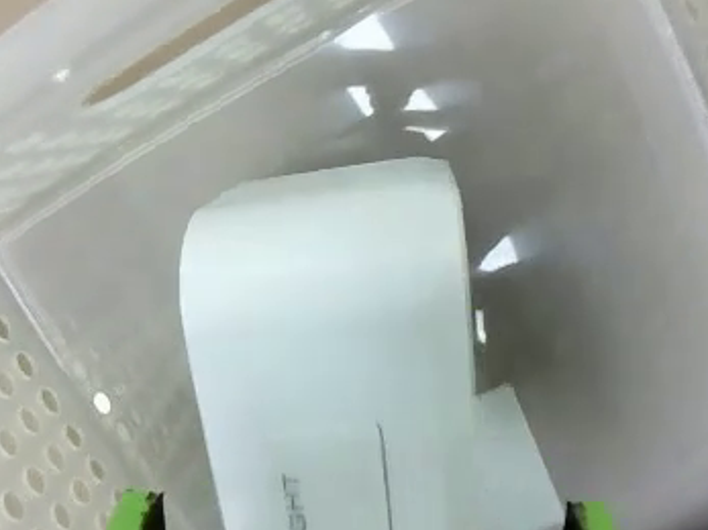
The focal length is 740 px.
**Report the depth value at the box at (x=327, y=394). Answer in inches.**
4.8 inches

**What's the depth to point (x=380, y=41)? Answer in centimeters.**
17.6 centimeters

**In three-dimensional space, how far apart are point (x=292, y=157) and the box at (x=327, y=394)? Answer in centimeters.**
8.0 centimeters

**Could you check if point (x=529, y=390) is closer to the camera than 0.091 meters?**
Nope

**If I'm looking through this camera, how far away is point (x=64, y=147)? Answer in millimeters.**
152 millimeters

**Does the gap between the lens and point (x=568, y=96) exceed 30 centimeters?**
Nope

